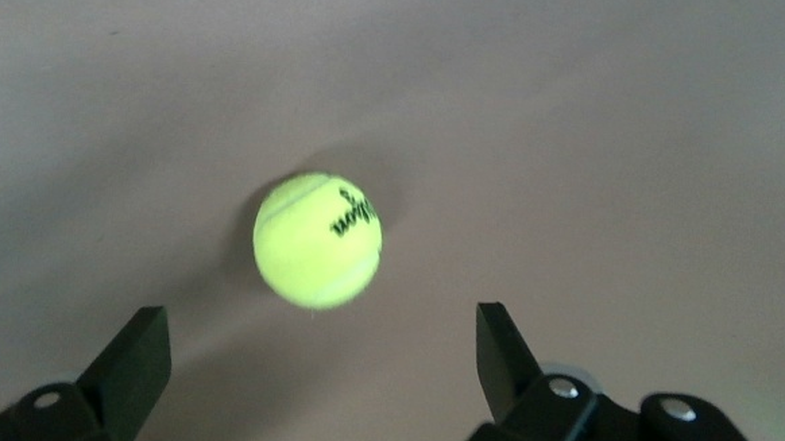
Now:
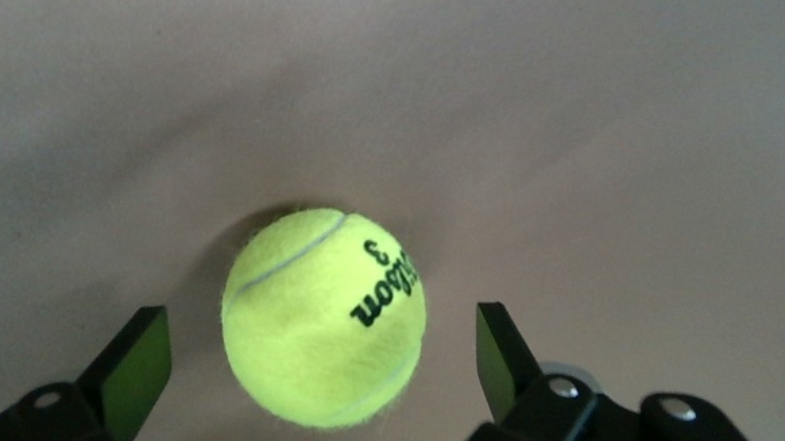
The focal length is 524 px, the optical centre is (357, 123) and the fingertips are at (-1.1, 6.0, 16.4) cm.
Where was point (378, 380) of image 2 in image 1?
[349, 269]
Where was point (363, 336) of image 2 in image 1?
[337, 242]
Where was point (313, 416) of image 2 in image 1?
[309, 292]
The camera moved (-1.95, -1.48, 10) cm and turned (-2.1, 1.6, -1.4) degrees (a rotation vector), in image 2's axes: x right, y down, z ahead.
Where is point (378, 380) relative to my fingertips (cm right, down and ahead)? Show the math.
Same point in image 1: (349, 269)
Lens distortion: small
Corrected for the turn = (349, 269) rotated by (2.1, -1.6, 1.4) degrees = (331, 248)
Disparity in y = 248 - 380 = -132 px
Pixels from centre = 248 - 123 = 125 px
Depth = (focal length · move down - pixels from centre · move ahead) / disparity = (524 · (-1.48) - 125 · 10) / (-132) = (-775.52 - 1250) / (-132) = -2025.52 / (-132) = 15.3 cm
Right of the camera = (x - centre x) · depth / focal length = (378 - 357) · 15.3 / 524 = 0.6 cm
Down from the camera = (y - centre y) · depth / focal length = (380 - 123) · 15.3 / 524 = 7.5 cm
From the fingertips = (right, down, depth) - fingertips = (0.6, 7.5, 15.3) - (-1.1, 6.0, 16.4) = (1.7, 1.5, -1.1) cm
Would the fingertips close on that exact spot? maybe
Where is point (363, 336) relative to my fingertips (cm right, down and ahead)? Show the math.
Same point in image 1: (337, 242)
Lens distortion: small
Corrected for the turn = (337, 242) rotated by (2.1, -1.6, 1.4) degrees = (320, 221)
Disparity in y = 221 - 336 = -115 px
Pixels from centre = 221 - 123 = 98 px
Depth = (focal length · move down - pixels from centre · move ahead) / disparity = (524 · (-1.48) - 98 · 10) / (-115) = (-775.52 - 980) / (-115) = -1755.52 / (-115) = 15.3 cm
Right of the camera = (x - centre x) · depth / focal length = (363 - 357) · 15.3 / 524 = 0.2 cm
Down from the camera = (y - centre y) · depth / focal length = (336 - 123) · 15.3 / 524 = 6.2 cm
From the fingertips = (right, down, depth) - fingertips = (0.2, 6.2, 15.3) - (-1.1, 6.0, 16.4) = (1.3, 0.2, -1.1) cm
Would the fingertips close on that exact spot? yes
